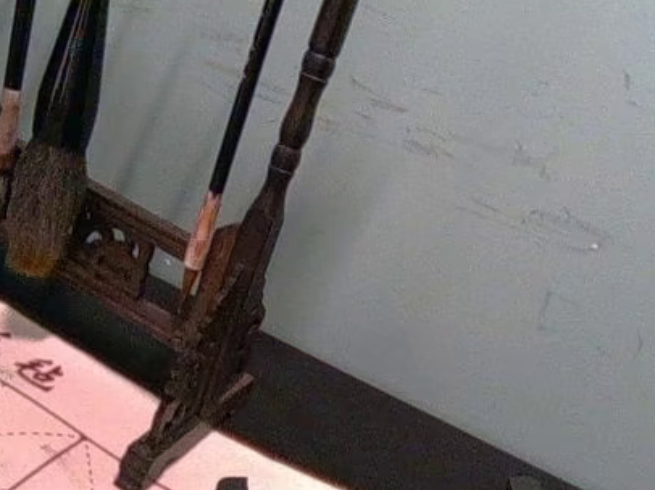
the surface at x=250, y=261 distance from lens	28.7 cm.
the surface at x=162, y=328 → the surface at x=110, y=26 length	23.0 cm.
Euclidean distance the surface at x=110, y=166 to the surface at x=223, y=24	12.9 cm.
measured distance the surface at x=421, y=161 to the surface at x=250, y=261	15.2 cm.
